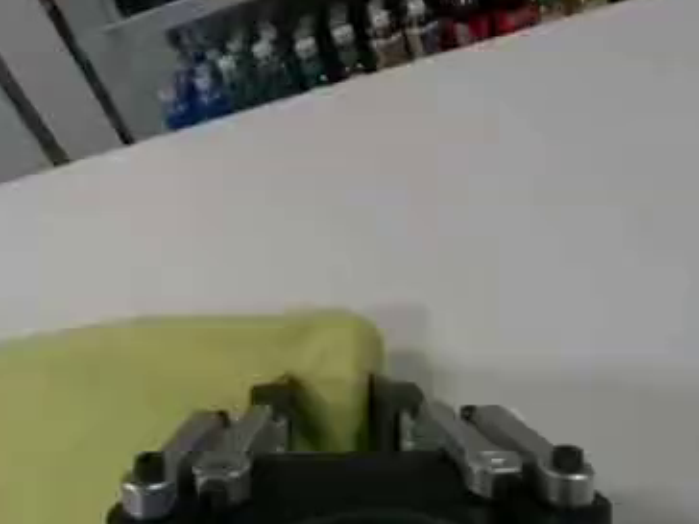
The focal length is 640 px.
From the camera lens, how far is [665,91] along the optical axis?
330mm

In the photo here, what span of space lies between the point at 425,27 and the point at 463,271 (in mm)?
940

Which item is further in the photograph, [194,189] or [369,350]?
[194,189]

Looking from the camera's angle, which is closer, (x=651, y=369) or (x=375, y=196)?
(x=651, y=369)

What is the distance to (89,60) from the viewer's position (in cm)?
113.2

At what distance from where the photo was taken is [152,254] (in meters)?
0.372

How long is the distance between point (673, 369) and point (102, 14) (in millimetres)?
1169

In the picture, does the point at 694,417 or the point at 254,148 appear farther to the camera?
the point at 254,148

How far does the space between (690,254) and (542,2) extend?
0.972 meters

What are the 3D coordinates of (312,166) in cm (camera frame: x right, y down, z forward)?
(-2.3, -5.8, 38.7)

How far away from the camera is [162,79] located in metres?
1.297

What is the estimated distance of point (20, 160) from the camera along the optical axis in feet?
6.568

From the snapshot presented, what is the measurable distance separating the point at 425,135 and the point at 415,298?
13.3 cm

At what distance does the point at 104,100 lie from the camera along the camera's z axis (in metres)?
1.142

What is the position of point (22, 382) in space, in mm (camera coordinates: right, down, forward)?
(-154, 57, 291)

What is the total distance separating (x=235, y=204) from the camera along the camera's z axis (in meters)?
0.383

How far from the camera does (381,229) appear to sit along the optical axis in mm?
319
